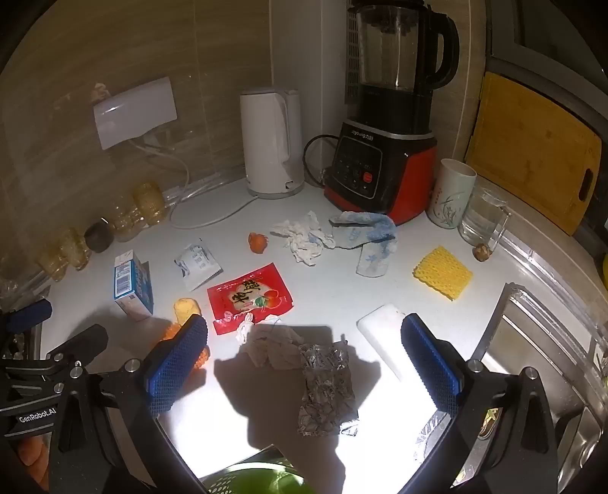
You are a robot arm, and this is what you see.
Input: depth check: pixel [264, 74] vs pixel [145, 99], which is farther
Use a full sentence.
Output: Checking pixel [264, 74] against pixel [145, 99], the farther from the camera turns out to be pixel [264, 74].
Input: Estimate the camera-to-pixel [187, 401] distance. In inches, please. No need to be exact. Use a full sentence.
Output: Relative to the camera, pixel [187, 401] sits at a depth of 9 inches.
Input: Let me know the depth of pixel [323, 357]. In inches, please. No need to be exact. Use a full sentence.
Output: The estimated depth of pixel [323, 357] from the camera is 10 inches.
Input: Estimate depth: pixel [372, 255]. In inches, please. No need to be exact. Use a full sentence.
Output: From where the picture was taken, pixel [372, 255] is about 15 inches away.
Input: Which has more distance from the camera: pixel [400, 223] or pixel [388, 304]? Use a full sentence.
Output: Of pixel [388, 304] and pixel [400, 223], the one farther from the camera is pixel [400, 223].
